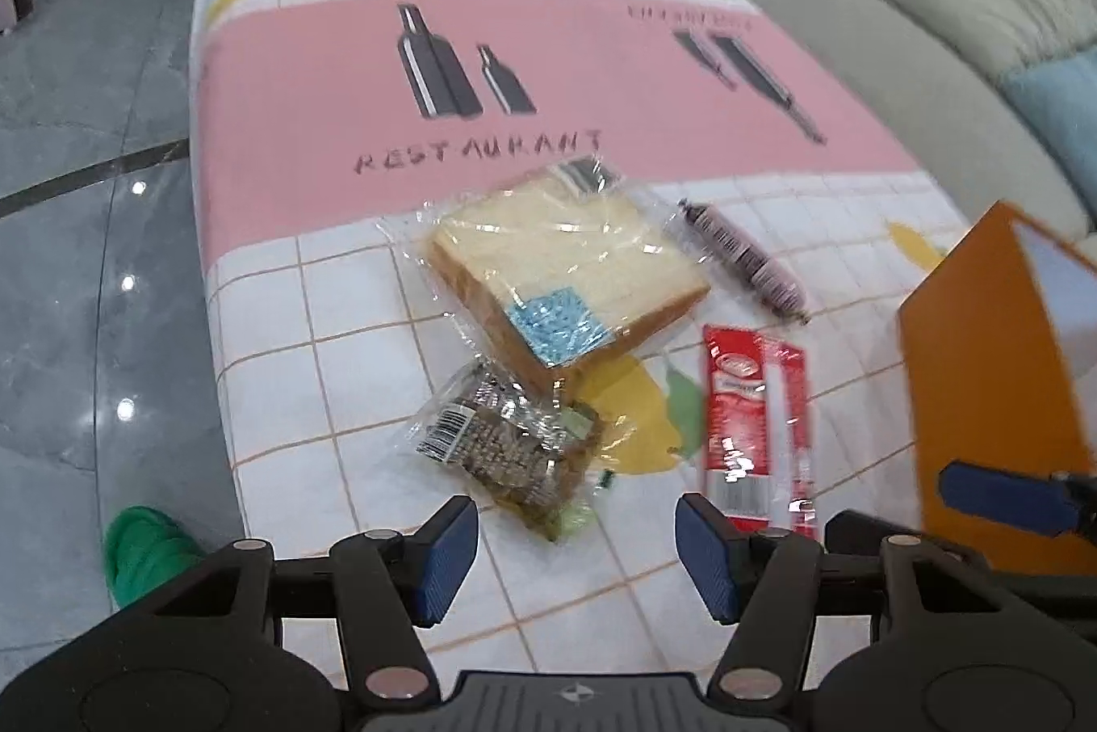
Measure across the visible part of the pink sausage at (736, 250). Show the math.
Physical span ≈ 10.1 cm
Opposite edges: (686, 200), (807, 321)
Span in the image = √((807 − 686)² + (321 − 200)²) = 171 px
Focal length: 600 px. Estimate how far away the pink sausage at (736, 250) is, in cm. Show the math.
Depth = focal length × physical span ÷ span in the image = 600 × 10.1 ÷ 171 = 35.4 cm
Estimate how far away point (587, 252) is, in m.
0.286
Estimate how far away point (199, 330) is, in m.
0.671
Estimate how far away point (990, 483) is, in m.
0.168
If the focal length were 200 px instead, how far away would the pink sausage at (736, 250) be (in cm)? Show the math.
Depth = focal length × physical span ÷ span in the image = 200 × 10.1 ÷ 171 = 11.8 cm
